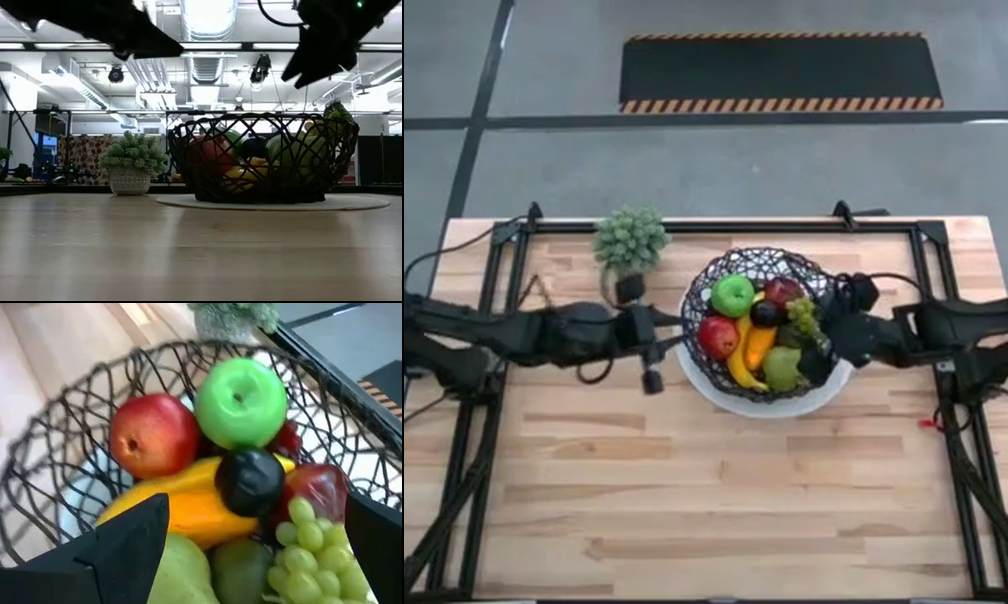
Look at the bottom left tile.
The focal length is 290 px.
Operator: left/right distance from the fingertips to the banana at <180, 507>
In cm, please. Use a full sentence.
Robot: Measured sideways from the fingers, the position of the banana at <180, 507> is 6 centimeters left.
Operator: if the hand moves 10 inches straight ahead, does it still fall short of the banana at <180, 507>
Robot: No.
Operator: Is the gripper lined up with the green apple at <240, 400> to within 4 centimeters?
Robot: Yes.
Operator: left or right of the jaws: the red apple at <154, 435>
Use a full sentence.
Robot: From the hand's current position, the red apple at <154, 435> is to the left.
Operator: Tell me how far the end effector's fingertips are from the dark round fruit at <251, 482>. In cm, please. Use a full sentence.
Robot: Measured at the fingertips, my distance to the dark round fruit at <251, 482> is 11 centimeters.
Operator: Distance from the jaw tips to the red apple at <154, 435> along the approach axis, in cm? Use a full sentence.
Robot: Looking down the gripper's axis, the fingertips are behind the red apple at <154, 435> by 13 centimeters.
